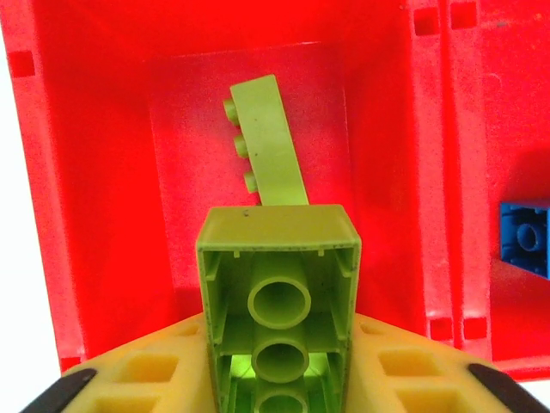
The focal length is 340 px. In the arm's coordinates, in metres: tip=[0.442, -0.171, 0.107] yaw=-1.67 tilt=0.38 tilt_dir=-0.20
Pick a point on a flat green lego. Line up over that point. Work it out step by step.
Flat green lego: pixel (271, 142)
Spot straight below the gripper: (281, 332)
Offset right in the image ≈ -0.001 m
Offset up in the image ≈ 0.057 m
Image right, in the arm's axes = (cos(yaw), sin(yaw)) = (cos(-1.67), sin(-1.67)) = (-0.099, -0.995)
Image up, in the arm's axes = (-sin(yaw), cos(yaw)) = (0.995, -0.099)
Move = offset right · image right + offset up · image up = -0.001 · (-0.099, -0.995) + 0.057 · (0.995, -0.099) = (0.057, -0.005) m
New position = tip + move = (0.442, -0.171) + (0.057, -0.005) = (0.499, -0.176) m
Distance to move = √(0.057² + (-0.005)²) = 0.057 m
Lined up before the move (within 0.02 m)? 0.057 ≥ 0.02, so no
